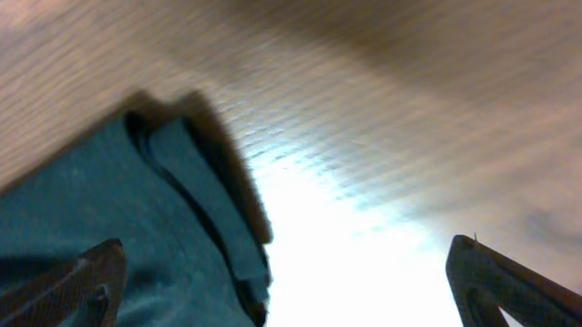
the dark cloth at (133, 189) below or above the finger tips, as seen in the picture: above
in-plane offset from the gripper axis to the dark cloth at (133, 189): 80mm to the left, then 22mm down
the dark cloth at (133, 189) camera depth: 171mm
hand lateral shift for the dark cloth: 80mm to the left
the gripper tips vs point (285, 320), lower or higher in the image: higher
